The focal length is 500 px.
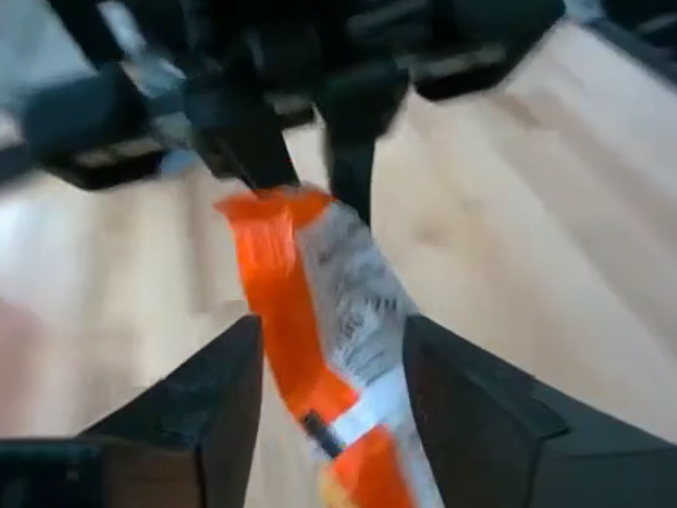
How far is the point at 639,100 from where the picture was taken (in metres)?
0.411

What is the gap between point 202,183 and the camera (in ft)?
1.519

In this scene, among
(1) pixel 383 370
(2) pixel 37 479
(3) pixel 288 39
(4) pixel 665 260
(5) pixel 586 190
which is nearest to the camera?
(2) pixel 37 479

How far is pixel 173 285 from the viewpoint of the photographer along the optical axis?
1.282 feet

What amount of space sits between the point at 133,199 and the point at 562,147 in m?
0.380

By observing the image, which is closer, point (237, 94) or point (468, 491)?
point (468, 491)

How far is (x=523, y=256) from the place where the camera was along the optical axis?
344 millimetres

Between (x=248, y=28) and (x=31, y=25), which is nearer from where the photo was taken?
(x=248, y=28)

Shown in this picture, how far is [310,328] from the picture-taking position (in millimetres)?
140

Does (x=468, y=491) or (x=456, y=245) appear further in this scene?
(x=456, y=245)

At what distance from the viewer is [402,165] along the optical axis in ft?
1.383

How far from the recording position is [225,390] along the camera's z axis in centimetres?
7.0

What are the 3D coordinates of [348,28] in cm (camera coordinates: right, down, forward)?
(0.3, -7.5, 16.5)

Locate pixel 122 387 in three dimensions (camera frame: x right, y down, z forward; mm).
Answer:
(-154, 95, 341)

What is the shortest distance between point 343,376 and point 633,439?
0.275 ft

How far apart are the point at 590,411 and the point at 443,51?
13.9 centimetres

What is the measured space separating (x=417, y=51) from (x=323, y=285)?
0.091 m

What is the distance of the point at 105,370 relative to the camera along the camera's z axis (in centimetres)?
35.3

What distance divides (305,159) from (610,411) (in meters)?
0.301

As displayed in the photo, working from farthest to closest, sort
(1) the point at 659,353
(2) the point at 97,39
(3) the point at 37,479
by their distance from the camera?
1. (2) the point at 97,39
2. (1) the point at 659,353
3. (3) the point at 37,479

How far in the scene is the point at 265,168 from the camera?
0.551ft

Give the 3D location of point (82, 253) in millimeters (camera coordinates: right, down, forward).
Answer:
(-237, -1, 438)

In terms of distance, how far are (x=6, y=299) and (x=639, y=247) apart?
19.62 inches
